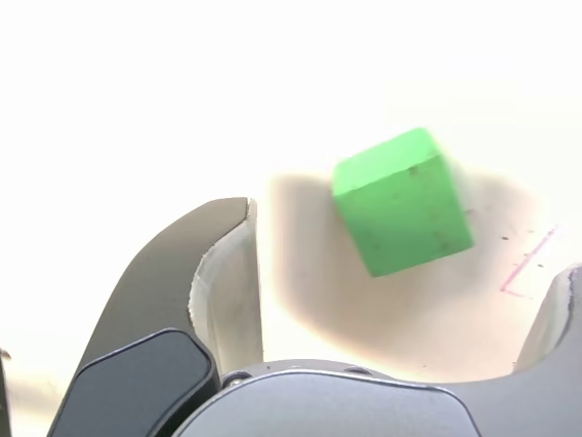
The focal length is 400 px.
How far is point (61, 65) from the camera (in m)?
0.185
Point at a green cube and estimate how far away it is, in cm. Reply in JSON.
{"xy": [393, 192], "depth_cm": 14.6}
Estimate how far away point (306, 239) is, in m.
0.202
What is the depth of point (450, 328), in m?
0.211
